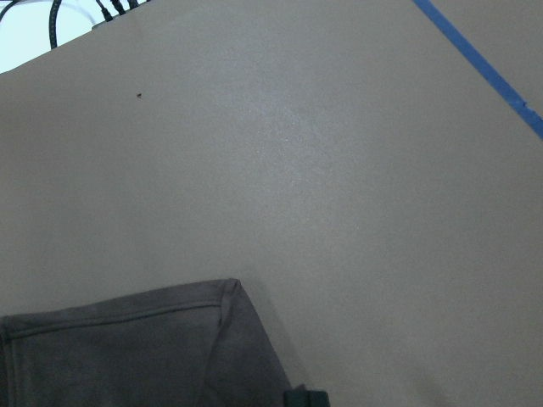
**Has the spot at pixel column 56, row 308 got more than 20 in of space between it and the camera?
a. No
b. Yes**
a

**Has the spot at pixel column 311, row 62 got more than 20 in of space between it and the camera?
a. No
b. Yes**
a

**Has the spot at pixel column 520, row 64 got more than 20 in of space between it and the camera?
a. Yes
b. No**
b

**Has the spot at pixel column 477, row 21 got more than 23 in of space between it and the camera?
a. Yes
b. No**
b

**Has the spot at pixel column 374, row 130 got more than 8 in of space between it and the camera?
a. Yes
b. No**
a

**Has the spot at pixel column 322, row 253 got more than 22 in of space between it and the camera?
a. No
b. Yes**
a

